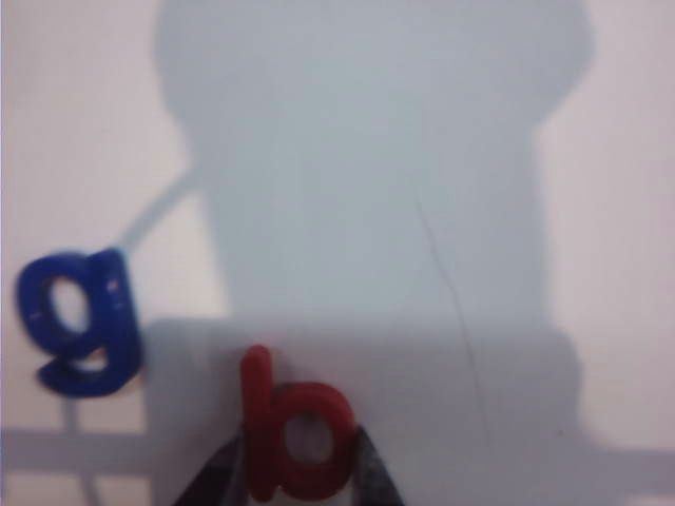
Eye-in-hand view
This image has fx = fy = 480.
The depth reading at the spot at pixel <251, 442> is 0.098 m.
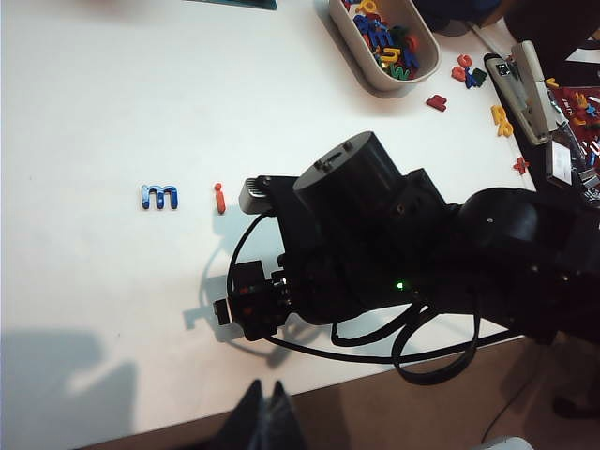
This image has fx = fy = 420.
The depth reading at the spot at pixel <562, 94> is 0.760 m.
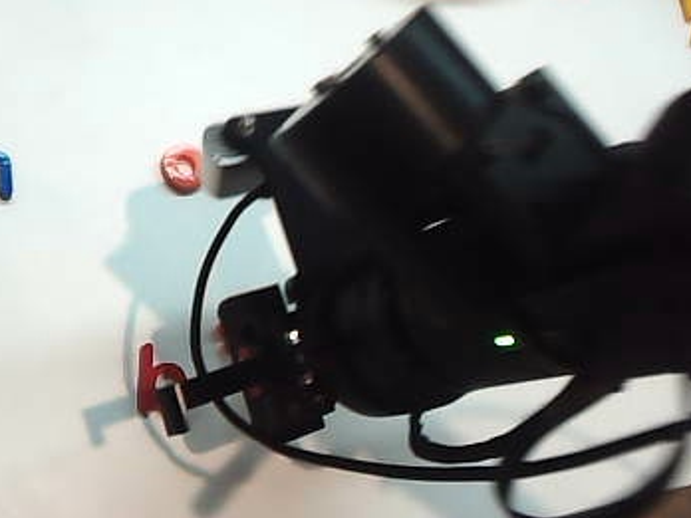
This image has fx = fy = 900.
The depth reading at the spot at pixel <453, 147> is 0.231 m.
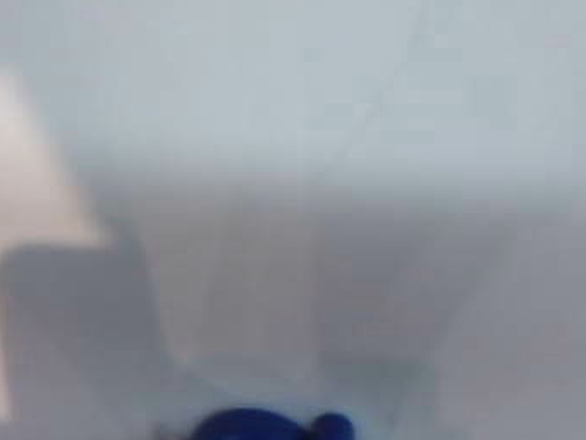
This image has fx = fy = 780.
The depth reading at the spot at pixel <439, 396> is 0.097 m.
